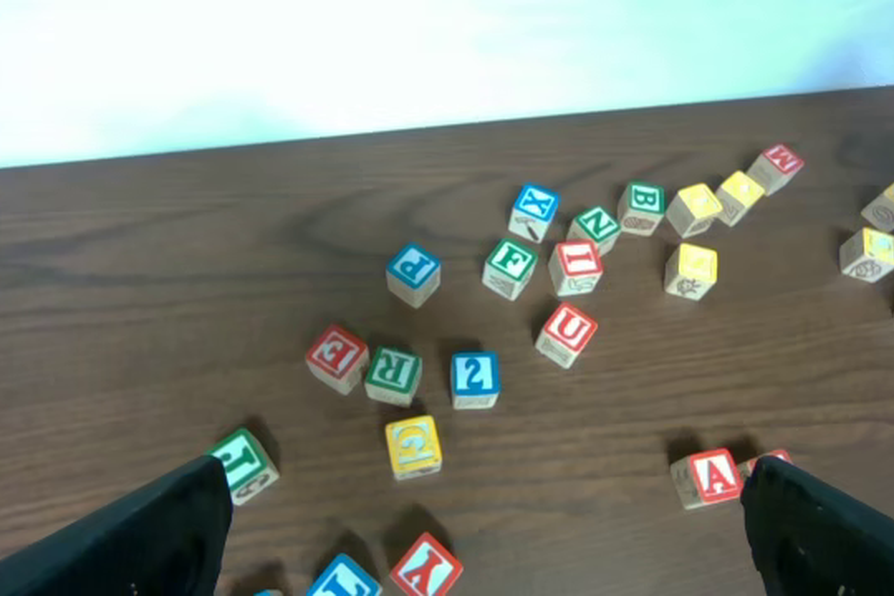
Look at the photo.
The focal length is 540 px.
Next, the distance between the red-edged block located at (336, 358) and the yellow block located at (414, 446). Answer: 8 centimetres
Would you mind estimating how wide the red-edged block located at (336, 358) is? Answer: 4 centimetres
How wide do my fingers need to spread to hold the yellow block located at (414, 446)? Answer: 3 centimetres
